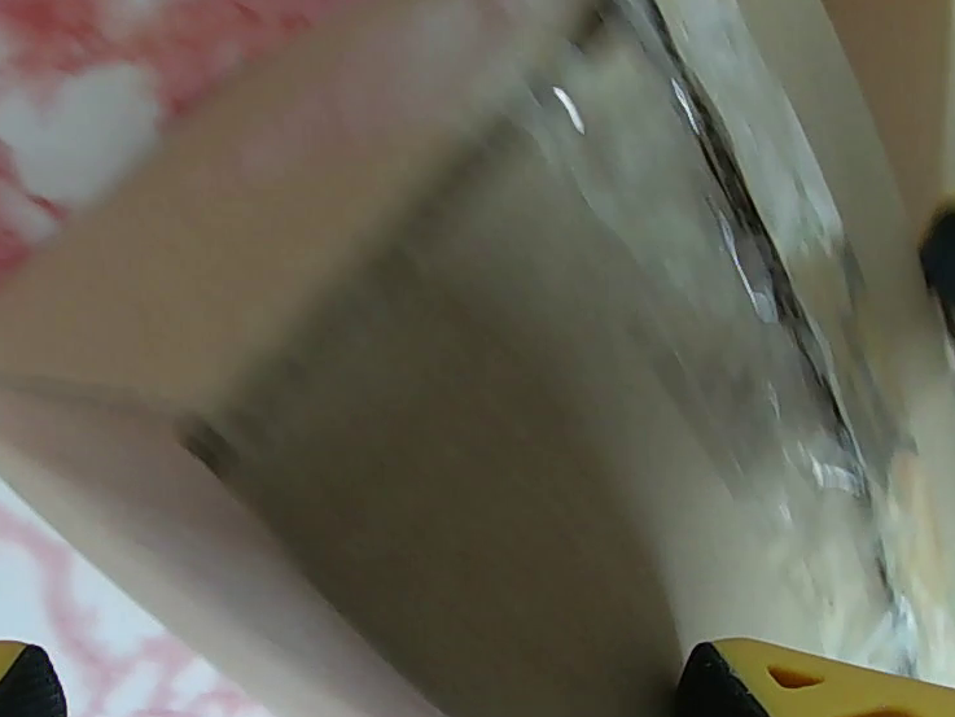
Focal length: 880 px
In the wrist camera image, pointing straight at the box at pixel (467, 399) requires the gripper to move up.
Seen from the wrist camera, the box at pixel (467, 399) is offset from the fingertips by 1.5cm to the right.
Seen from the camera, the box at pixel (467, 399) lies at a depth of 8.0cm.
